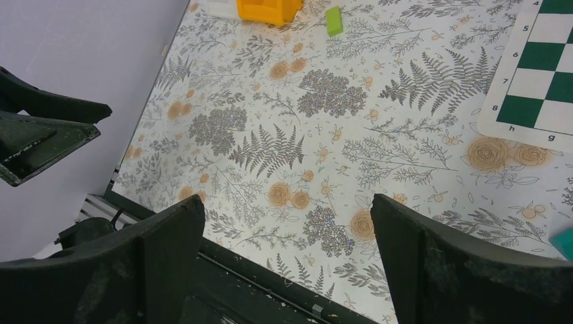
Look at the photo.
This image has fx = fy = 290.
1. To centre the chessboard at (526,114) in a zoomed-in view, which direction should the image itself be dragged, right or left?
left
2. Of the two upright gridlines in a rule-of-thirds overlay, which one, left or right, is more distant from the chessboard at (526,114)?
left
